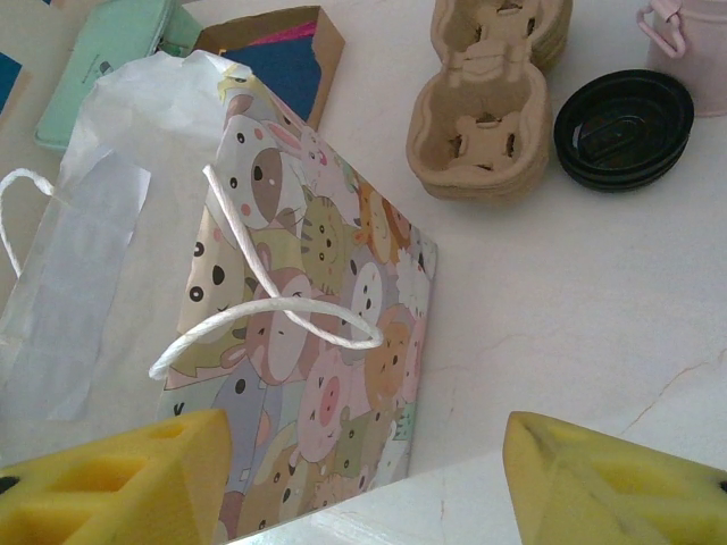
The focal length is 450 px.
Operator: Given the case at column 102, row 64 and the surface at column 199, row 527, return the one closer to the camera.
A) the case at column 102, row 64
B) the surface at column 199, row 527
Robot: B
Operator: Is the surface at column 366, row 148 out past 21 centimetres from the camera?
A) No
B) Yes
Robot: B
Operator: Looking at this photo, is the surface at column 39, row 140 or the lids at column 624, row 124 farther from where the picture was taken?
A) the surface at column 39, row 140
B) the lids at column 624, row 124
Robot: A
Operator: ok so the cup carriers at column 489, row 102 and the surface at column 191, row 97, which one is further away from the camera in this shot
A) the cup carriers at column 489, row 102
B) the surface at column 191, row 97
Robot: A
Operator: what is distance of the surface at column 462, row 342 to the camera
A) 12.4 centimetres
B) 21.7 centimetres
C) 66.6 centimetres
D) 38.0 centimetres
Robot: D
Operator: how far the case at column 102, row 64 from the cup carriers at column 489, row 102
A) 31.6 centimetres
B) 200.6 centimetres
C) 108.3 centimetres
D) 58.5 centimetres
Robot: D
